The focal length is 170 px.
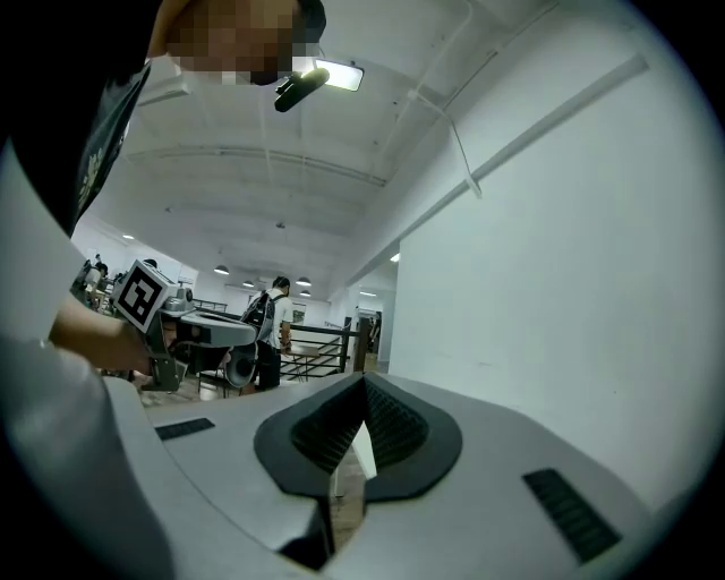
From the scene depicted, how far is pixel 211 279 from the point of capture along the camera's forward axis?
553.2cm

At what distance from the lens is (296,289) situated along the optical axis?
609.9cm

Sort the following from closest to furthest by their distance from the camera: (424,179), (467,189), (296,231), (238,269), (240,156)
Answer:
(467,189) → (424,179) → (240,156) → (296,231) → (238,269)

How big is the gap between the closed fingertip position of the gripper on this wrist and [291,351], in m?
2.083

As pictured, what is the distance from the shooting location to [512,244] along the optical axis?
0.656 metres

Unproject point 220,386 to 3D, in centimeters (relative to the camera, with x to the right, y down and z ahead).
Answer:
(-195.9, 132.5, 171.5)

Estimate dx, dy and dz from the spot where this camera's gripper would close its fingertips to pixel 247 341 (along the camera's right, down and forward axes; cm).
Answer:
(-15.3, 1.9, 9.5)

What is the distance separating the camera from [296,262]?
6.472 meters

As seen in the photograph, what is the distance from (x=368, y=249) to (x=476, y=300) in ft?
7.417

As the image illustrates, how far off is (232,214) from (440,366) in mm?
5889

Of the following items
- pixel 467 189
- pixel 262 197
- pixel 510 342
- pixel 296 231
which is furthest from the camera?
pixel 296 231

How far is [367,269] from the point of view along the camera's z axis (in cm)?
311.4

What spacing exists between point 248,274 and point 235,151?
541.3cm

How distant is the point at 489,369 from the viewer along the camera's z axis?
2.150 ft

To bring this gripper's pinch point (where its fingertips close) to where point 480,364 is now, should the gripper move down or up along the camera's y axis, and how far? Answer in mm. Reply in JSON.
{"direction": "down", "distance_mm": 318}

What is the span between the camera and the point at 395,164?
2.198 m

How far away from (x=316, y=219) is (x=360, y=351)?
347.1 centimetres

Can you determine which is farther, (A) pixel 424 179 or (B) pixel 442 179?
(A) pixel 424 179

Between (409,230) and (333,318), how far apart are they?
157.33 inches

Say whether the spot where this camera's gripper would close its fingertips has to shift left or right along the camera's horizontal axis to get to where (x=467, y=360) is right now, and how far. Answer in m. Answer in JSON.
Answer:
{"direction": "right", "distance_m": 0.554}

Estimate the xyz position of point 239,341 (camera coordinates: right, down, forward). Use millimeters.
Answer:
(-165, 69, 191)

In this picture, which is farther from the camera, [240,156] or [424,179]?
[240,156]

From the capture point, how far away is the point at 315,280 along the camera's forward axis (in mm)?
6256

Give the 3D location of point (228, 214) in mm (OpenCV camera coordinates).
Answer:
(-4019, -2199, 4005)

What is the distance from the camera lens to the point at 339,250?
5.773 m

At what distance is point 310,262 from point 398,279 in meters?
5.359

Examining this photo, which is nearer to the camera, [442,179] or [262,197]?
[442,179]
